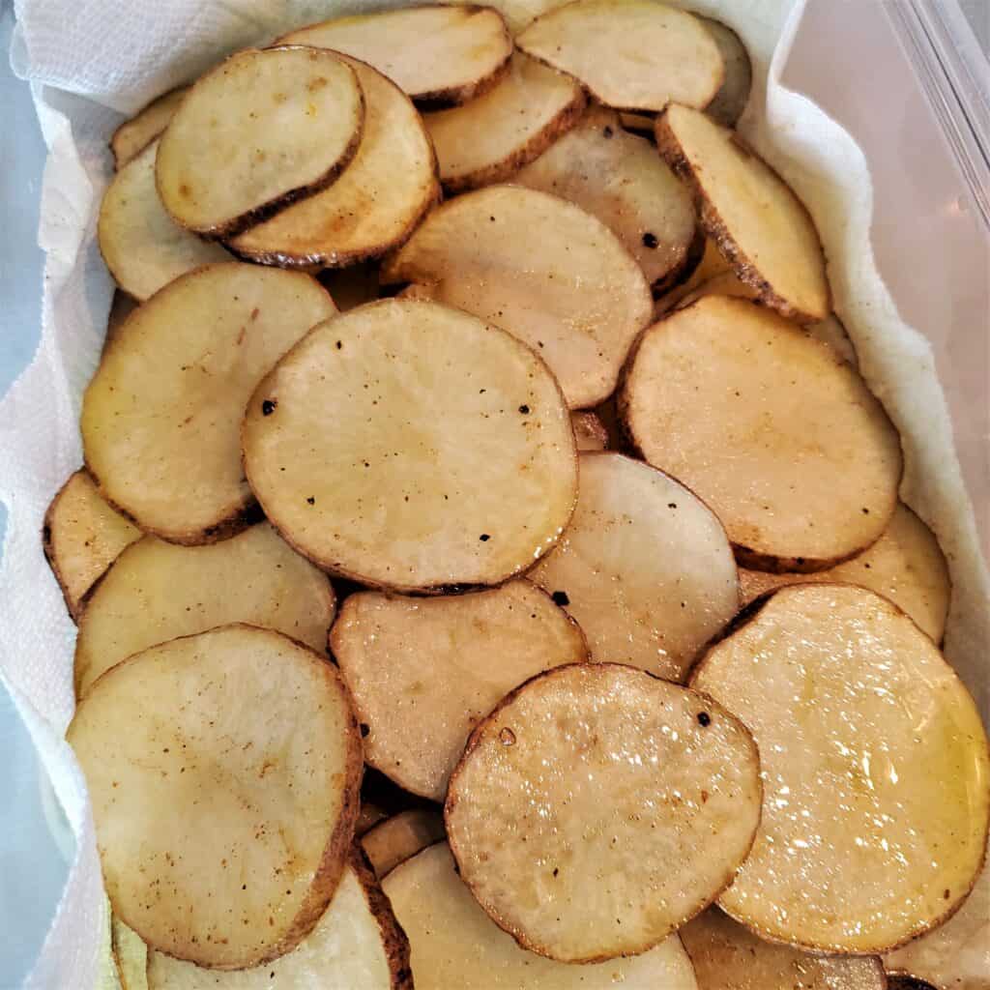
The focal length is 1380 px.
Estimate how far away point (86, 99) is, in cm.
33.3
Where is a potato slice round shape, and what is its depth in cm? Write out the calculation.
Pixel: (221, 792)
Edge pixels: (218, 628), (224, 967)
Span in pixels = √((224 − 218)² + (967 − 628)²) = 339 px
Actual span ≈ 6.5 cm
Distance = focal length × actual span / span in pixels = 1380 × 6.5 / 339 = 26.5 cm
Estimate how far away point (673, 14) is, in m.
0.345
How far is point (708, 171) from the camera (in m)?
0.320
